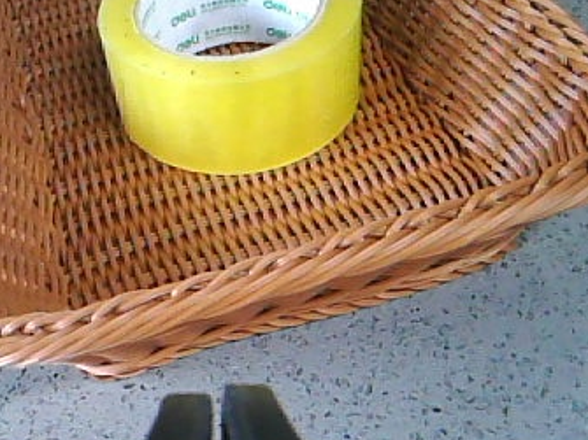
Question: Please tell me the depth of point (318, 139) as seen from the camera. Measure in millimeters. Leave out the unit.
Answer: 357

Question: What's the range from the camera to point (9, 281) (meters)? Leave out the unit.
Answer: 0.289

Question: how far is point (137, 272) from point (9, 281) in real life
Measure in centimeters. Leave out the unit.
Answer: 5.1

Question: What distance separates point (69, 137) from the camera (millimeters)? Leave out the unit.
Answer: 378

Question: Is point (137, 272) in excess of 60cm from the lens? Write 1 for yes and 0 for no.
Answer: 0

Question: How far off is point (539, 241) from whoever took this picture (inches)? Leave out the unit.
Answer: 13.3

